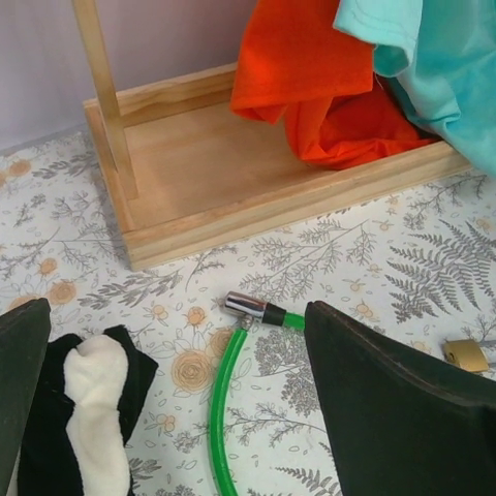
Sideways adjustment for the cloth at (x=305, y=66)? Right 8.0 cm
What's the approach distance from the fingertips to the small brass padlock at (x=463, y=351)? About 10.4 cm
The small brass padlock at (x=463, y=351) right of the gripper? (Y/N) Y
